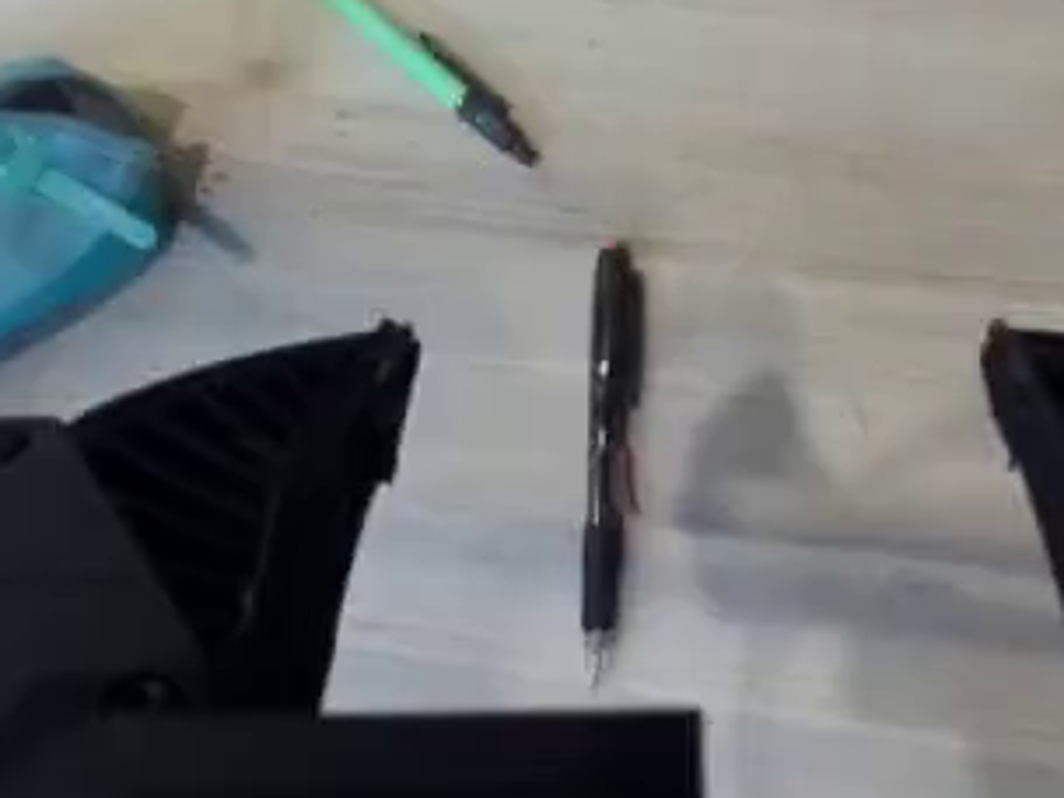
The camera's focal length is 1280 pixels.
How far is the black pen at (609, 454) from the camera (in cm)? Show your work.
True size ≈ 14.7 cm
Endpoints: (595, 684), (622, 247)
Size in pixels = √((622 − 595)² + (684 − 247)²) = 438 px
Depth = focal length × true size ÷ size in pixels = 1280 × 14.7 ÷ 438 = 43.0 cm
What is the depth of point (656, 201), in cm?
44.7
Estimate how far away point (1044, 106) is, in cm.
43.2
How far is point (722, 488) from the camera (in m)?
0.43
